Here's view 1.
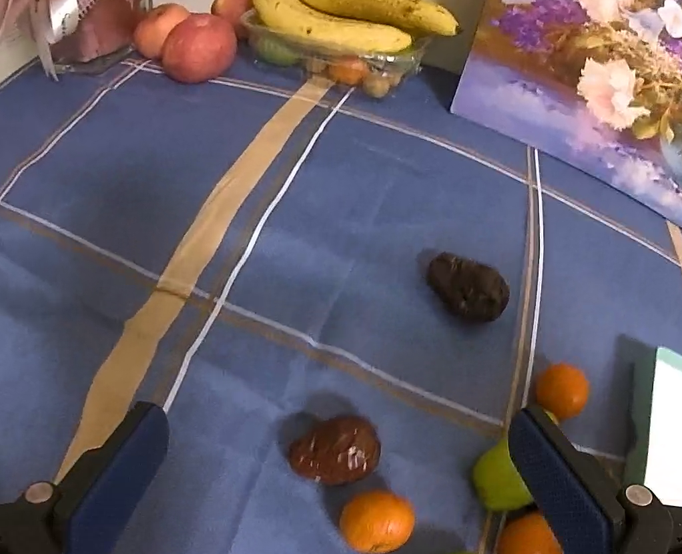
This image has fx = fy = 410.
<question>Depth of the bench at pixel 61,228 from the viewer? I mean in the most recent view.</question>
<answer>around 24.8 centimeters</answer>
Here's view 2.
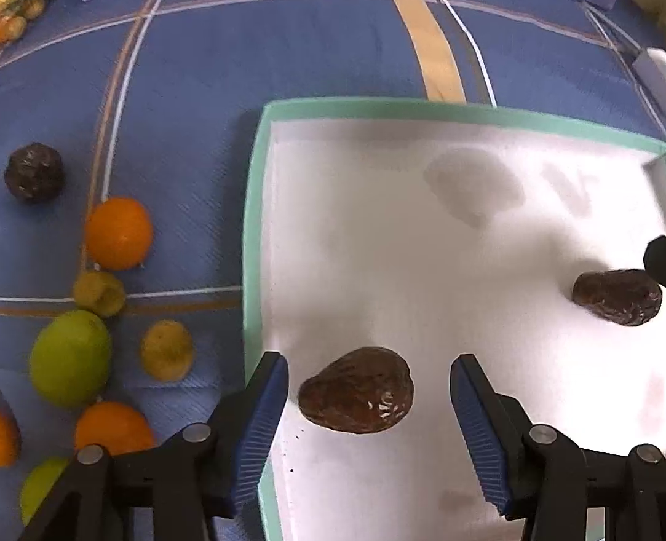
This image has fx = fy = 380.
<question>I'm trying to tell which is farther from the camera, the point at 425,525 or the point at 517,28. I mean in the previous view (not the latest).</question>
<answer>the point at 517,28</answer>
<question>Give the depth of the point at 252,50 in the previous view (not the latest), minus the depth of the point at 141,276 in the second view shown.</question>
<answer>20.6 centimeters</answer>
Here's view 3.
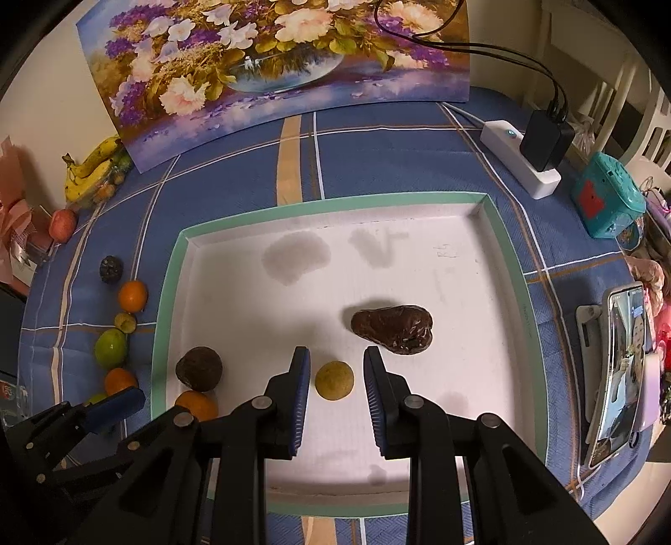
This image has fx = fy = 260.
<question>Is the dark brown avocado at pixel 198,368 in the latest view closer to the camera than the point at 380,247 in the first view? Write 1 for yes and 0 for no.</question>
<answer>1</answer>
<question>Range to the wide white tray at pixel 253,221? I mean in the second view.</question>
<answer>around 15.0 centimeters</answer>
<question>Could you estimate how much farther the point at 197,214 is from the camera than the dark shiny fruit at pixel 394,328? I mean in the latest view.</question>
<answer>around 10.0 centimeters</answer>
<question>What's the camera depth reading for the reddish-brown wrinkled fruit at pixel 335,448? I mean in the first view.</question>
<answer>around 17.9 centimeters</answer>
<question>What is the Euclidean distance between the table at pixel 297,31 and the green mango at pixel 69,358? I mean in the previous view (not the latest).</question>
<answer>around 23.2 centimeters</answer>
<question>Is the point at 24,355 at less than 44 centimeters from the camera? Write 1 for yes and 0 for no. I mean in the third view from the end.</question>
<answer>1</answer>
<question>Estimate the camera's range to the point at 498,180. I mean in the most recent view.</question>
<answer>around 22.6 centimeters</answer>
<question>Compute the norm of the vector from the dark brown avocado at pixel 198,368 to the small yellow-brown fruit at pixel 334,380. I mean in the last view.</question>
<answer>around 9.8 centimeters</answer>
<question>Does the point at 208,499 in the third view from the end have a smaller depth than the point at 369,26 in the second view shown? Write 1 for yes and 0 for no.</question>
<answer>1</answer>
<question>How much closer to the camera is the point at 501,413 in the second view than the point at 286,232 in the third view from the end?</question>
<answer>19.1 centimeters</answer>
